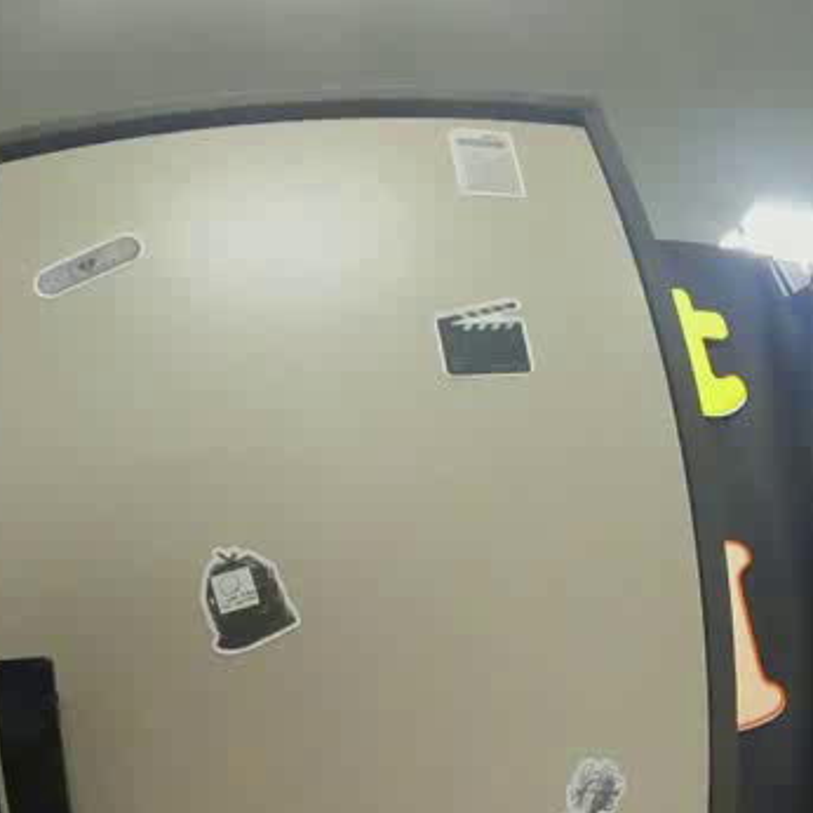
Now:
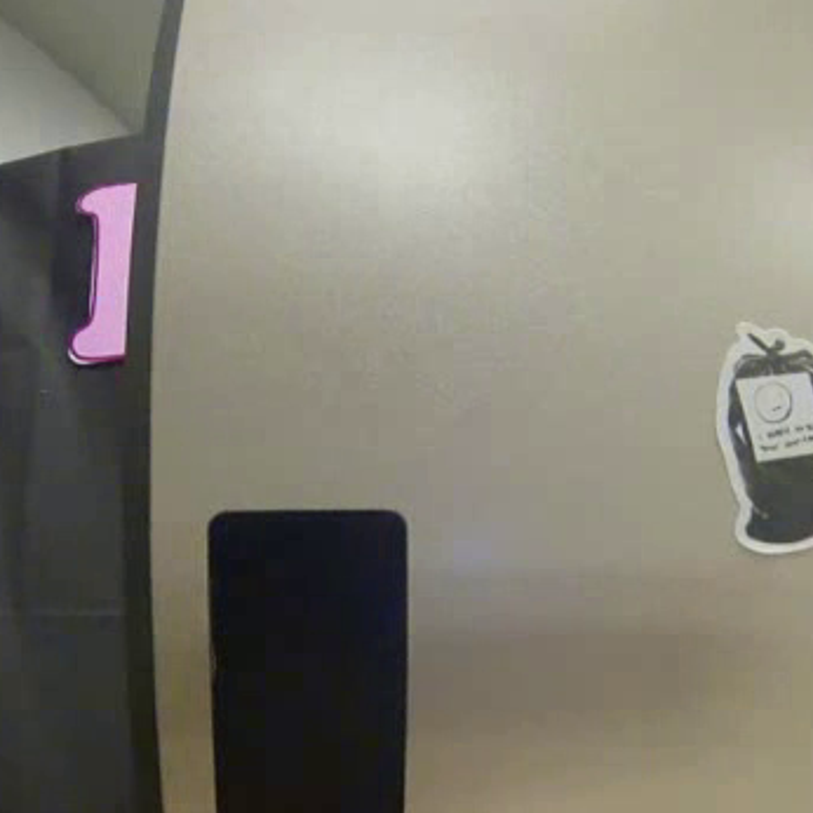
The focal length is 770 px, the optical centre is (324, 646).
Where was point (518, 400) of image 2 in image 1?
[119, 602]
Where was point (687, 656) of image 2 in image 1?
[210, 717]
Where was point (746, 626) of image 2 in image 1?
[240, 700]
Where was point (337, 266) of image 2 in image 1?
[35, 538]
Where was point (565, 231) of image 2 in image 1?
[143, 508]
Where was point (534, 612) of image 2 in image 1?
[133, 702]
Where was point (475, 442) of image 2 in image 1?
[100, 625]
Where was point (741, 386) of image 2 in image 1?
[231, 581]
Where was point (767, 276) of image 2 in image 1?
[251, 515]
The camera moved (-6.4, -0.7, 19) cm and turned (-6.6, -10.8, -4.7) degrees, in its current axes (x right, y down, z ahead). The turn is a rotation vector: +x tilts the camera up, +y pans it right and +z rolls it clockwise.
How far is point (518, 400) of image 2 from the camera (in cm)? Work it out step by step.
Same point in image 1: (119, 602)
Lens distortion: too large to triangulate
Depth ≈ 15.0 cm
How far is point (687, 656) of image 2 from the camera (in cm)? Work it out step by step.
Same point in image 1: (210, 717)
Lens distortion: too large to triangulate
Depth ≈ 15.1 cm
